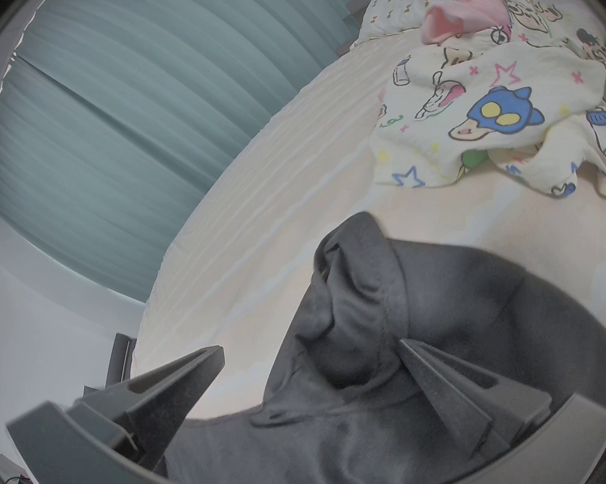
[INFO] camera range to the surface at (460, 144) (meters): 0.08
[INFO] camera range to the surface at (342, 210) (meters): 0.17
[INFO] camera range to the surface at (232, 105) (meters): 0.97
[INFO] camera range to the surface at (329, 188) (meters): 0.20
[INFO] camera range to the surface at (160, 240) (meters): 1.43
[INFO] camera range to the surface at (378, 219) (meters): 0.13
